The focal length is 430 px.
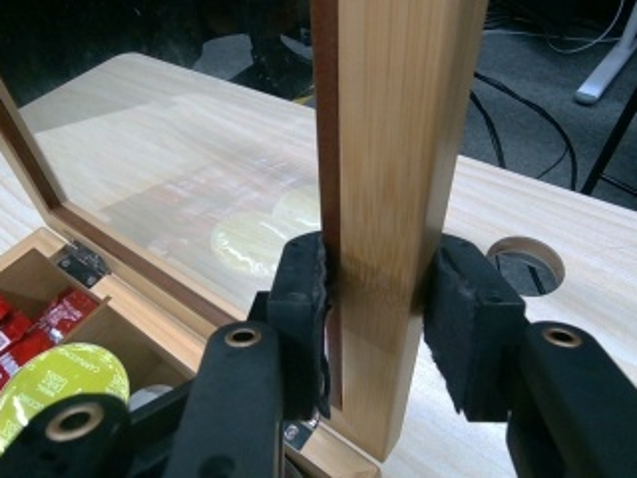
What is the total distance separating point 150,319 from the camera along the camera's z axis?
0.204 metres

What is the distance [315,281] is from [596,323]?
0.800 ft

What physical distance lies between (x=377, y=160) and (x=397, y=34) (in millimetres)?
20

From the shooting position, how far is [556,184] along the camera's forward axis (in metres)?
1.194

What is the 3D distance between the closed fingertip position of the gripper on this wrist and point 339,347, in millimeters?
24

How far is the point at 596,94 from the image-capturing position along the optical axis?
137.6 cm

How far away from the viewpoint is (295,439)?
0.530 ft

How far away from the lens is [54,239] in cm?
24.8

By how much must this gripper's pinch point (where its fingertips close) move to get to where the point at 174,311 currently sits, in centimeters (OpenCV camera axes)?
(-8.0, 2.7, 8.9)

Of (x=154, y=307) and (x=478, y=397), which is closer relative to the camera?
(x=478, y=397)

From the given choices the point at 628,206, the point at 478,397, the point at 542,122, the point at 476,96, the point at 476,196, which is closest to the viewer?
the point at 478,397

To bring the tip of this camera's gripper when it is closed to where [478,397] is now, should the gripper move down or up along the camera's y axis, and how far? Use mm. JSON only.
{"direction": "down", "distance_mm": 22}

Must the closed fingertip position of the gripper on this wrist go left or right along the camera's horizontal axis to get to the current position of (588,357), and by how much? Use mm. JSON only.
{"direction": "right", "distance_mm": 26}

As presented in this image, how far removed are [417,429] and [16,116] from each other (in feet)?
0.811

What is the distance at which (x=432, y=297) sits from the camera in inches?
3.61

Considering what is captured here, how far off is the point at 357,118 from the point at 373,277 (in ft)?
0.111

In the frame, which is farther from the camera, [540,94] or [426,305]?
[540,94]

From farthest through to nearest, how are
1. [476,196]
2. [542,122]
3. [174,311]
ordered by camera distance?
1. [542,122]
2. [476,196]
3. [174,311]

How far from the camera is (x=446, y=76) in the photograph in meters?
0.063

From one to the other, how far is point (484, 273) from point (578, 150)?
143.1 centimetres

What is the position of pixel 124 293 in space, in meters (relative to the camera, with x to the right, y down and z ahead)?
(-0.095, 0.027, 0.216)

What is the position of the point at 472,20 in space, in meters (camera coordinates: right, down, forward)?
(0.022, -0.032, 0.061)

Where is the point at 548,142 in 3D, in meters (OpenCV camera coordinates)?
(0.715, -0.300, 1.306)

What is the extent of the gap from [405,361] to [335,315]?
0.020 metres

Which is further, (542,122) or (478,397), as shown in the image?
(542,122)

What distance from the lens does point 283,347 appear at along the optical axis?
0.074 meters

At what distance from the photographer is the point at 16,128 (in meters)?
0.214
